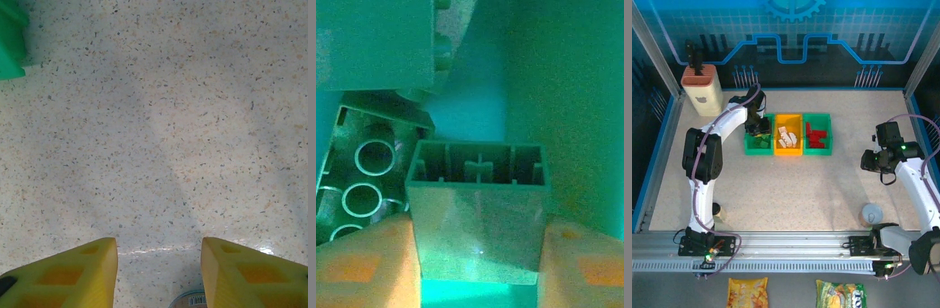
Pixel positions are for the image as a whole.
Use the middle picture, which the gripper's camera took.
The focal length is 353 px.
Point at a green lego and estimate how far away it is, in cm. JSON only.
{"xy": [479, 206], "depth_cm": 7.7}
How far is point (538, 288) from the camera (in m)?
0.08
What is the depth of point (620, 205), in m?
0.09
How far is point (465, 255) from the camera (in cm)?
8.4
